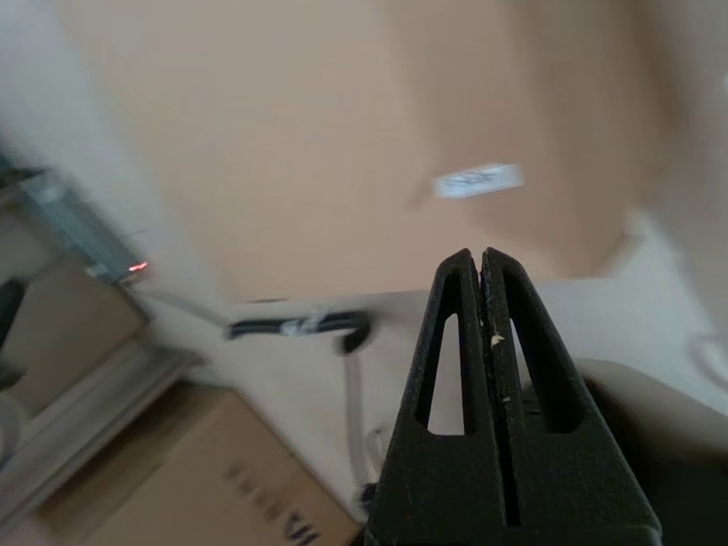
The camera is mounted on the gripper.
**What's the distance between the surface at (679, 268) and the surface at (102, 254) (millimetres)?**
876

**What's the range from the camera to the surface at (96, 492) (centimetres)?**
101.4

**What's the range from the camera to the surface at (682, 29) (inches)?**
10.7

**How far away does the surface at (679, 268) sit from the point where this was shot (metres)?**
0.356

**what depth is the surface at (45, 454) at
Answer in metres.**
1.057

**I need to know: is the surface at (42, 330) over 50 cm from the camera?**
yes

